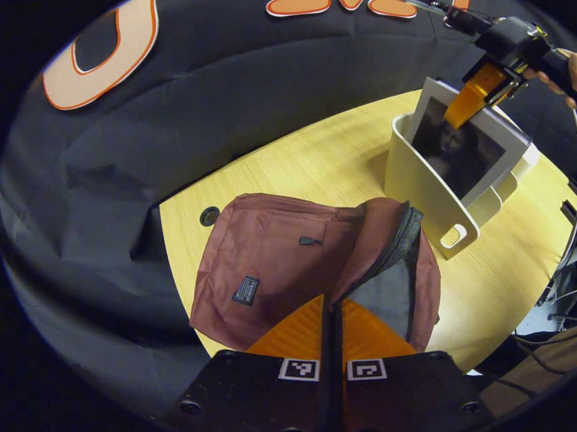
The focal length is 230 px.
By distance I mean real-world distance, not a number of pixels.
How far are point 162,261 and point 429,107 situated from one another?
2.171 ft

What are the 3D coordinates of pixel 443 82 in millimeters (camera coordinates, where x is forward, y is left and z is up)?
(184, -193, 202)

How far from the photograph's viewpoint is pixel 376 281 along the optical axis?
31.8cm

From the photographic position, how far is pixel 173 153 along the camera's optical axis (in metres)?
0.413

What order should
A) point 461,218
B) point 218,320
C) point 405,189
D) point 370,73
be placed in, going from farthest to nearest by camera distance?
point 370,73, point 405,189, point 218,320, point 461,218

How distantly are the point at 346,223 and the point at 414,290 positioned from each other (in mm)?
172

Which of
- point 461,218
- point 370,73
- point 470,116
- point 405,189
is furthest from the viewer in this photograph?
point 370,73

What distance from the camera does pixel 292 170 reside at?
515 millimetres

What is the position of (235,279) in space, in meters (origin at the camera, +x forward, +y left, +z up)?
(0.328, 0.085, -0.111)

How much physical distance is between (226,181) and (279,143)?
0.600 ft

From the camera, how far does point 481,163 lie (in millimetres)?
198

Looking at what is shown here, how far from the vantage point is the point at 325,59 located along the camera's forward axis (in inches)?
13.94

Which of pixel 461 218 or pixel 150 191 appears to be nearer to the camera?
pixel 461 218

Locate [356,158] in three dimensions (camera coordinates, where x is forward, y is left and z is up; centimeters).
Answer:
(49.9, -16.0, 15.9)

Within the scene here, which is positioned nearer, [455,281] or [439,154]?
[439,154]

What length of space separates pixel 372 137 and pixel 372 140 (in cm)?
1.2

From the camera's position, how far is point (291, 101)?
44.3cm

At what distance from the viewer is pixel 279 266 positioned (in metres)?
0.335

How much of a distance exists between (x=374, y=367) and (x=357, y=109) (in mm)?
707

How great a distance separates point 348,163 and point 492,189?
12.96 inches

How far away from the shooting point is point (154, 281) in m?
0.468

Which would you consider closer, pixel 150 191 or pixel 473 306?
pixel 473 306

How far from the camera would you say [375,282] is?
31.8 centimetres
